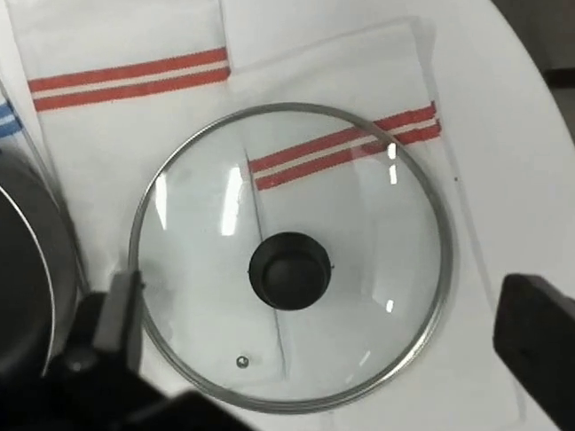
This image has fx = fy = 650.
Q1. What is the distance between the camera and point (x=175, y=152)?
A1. 49.0 centimetres

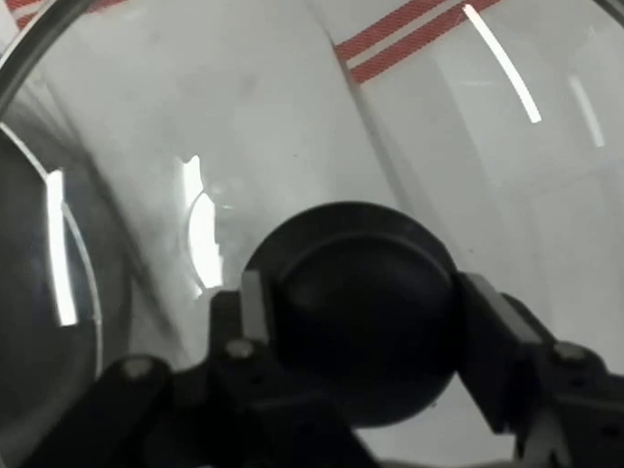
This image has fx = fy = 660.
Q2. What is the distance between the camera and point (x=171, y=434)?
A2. 11.4 centimetres

